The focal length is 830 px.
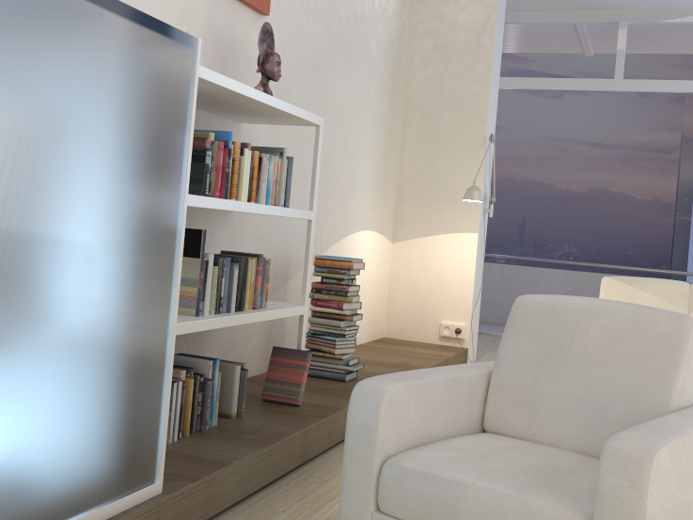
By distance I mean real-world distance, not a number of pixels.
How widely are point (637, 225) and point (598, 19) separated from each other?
6896 mm

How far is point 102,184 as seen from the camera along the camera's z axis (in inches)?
85.0

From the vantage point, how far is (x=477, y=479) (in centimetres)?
225

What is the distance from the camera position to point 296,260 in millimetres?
5089

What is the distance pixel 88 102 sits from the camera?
2.07 meters

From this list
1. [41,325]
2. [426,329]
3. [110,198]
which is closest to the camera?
[41,325]

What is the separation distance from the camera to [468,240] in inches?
263

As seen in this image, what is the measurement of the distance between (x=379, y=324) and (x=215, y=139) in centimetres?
364

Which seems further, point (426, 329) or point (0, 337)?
point (426, 329)

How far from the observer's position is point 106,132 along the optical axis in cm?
215

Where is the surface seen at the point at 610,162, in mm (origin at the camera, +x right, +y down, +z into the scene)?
(4665, -1728, 14639)

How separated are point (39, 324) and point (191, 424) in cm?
143

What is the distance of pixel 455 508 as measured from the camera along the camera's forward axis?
7.36 feet

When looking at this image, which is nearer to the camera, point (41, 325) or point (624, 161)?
point (41, 325)

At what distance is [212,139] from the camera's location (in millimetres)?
3270

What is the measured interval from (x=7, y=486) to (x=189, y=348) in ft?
6.73

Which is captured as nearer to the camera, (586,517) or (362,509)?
(586,517)

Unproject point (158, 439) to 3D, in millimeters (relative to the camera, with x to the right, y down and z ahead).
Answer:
(-566, 540, 2538)

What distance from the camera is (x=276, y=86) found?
15.1 ft

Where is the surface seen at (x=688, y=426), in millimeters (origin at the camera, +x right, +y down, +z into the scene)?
(896, 435, 2199)

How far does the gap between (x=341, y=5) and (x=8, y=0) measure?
3.83 m

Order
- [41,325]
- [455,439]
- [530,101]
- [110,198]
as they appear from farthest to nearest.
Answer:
1. [530,101]
2. [455,439]
3. [110,198]
4. [41,325]

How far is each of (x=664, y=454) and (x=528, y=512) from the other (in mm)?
366
